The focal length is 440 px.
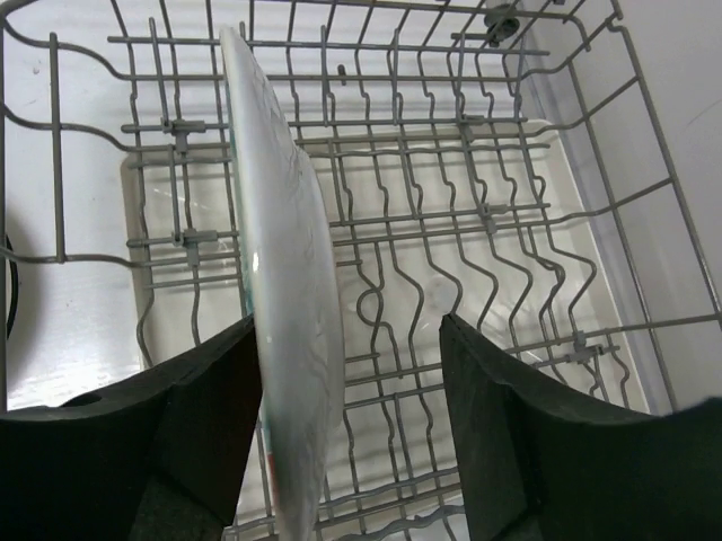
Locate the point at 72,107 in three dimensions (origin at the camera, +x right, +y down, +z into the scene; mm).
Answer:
(-241, -129, 354)

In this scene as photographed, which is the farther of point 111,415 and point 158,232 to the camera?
point 158,232

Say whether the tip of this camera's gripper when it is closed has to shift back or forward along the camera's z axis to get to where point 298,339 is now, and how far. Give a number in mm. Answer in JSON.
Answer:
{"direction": "back", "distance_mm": 45}

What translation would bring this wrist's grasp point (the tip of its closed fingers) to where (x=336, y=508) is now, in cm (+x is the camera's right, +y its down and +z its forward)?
(-1.7, 14.0, 14.0)

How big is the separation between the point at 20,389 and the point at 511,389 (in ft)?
1.144

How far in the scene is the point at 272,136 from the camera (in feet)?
0.376

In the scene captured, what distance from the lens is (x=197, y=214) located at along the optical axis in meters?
0.313

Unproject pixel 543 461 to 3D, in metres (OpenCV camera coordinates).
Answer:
(0.024, 0.027, 0.060)

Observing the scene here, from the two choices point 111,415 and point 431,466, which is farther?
point 431,466

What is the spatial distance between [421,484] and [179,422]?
0.266m

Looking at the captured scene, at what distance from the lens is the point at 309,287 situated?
0.111 metres

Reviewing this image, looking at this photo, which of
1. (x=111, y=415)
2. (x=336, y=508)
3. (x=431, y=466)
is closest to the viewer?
(x=111, y=415)

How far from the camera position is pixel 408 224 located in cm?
35.4

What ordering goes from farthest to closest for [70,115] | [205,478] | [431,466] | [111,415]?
[70,115] > [431,466] > [205,478] > [111,415]

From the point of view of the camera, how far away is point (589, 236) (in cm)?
39.5

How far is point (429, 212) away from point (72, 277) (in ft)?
0.906

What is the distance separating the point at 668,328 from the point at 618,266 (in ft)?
0.384

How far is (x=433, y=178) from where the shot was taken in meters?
0.370

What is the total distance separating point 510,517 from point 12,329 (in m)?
0.359

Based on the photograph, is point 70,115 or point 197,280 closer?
point 197,280

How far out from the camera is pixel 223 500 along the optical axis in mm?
105

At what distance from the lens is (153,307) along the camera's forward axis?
0.289 meters

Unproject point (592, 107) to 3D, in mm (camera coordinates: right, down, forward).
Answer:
(199, -144, 394)

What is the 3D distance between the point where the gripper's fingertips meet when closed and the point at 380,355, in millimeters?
180

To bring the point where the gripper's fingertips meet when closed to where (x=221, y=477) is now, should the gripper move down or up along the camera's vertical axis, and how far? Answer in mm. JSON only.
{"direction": "down", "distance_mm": 30}

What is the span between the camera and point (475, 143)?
38.9 cm

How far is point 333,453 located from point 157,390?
23.8 cm
